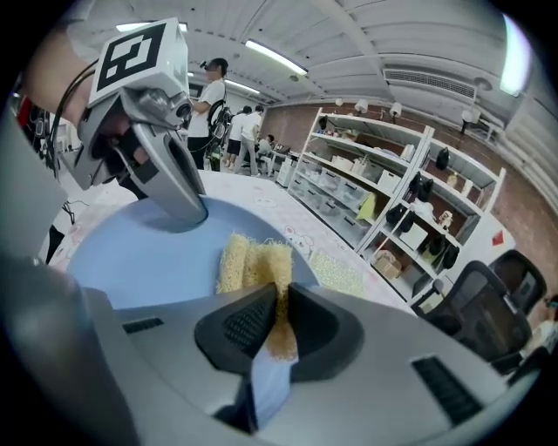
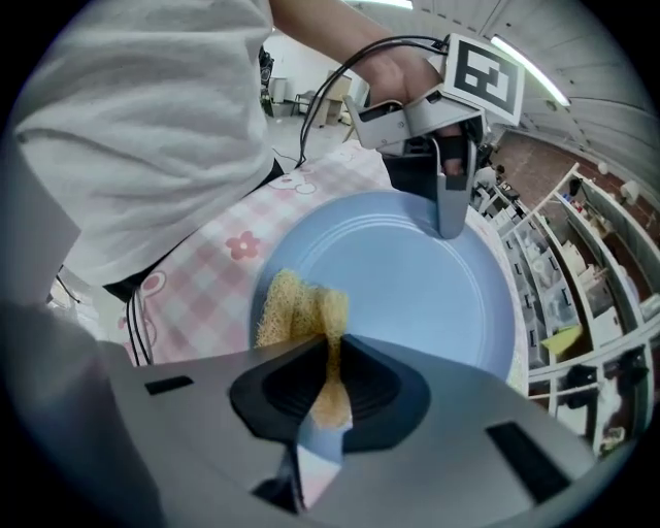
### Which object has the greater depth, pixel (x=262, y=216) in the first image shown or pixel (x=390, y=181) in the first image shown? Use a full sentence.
Comparing how far pixel (x=262, y=216) in the first image shown and pixel (x=390, y=181) in the first image shown are from the camera, the farther is pixel (x=390, y=181) in the first image shown.

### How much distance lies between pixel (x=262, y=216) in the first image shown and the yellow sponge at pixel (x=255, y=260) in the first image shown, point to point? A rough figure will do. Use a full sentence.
The segment joining pixel (x=262, y=216) in the first image shown and the yellow sponge at pixel (x=255, y=260) in the first image shown has a length of 0.2 meters.

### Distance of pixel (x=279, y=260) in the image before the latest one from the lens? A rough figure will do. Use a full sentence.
The depth at pixel (x=279, y=260) in the image before the latest one is 0.1 meters.

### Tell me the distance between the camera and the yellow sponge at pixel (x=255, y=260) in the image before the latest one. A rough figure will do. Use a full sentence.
The distance from the camera to the yellow sponge at pixel (x=255, y=260) in the image before the latest one is 0.1 meters.

